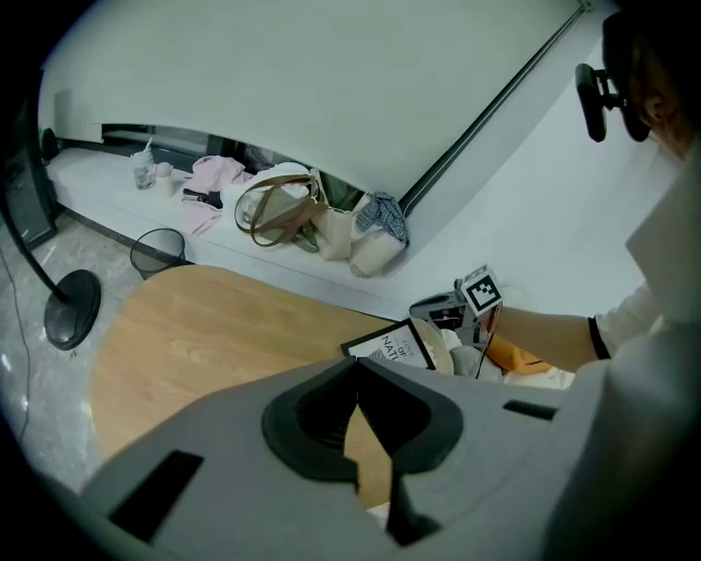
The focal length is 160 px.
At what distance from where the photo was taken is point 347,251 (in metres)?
0.646

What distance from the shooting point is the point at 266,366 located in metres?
0.281

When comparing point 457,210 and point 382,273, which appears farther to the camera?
point 382,273

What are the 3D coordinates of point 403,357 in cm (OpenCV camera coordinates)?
(12.4, 19.5, 37.4)

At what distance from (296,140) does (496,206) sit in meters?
0.793

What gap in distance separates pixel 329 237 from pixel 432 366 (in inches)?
19.69

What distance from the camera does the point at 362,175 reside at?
2.137ft

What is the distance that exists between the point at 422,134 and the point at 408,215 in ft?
1.193

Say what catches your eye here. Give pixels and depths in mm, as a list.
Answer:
- cloth-topped sack [372, 235]: 632 mm
- brown-handled bag [279, 215]: 485 mm

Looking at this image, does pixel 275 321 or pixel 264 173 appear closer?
pixel 275 321

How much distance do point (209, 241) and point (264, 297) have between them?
413 millimetres

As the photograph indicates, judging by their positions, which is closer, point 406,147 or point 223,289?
point 223,289

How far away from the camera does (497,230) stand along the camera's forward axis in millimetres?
557

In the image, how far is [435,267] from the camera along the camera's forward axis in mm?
715

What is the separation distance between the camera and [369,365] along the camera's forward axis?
3.69 inches

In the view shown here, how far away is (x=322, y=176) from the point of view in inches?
30.19

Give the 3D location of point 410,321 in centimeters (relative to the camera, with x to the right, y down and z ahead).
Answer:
(15.4, 11.6, 42.4)

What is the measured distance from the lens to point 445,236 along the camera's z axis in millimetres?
575
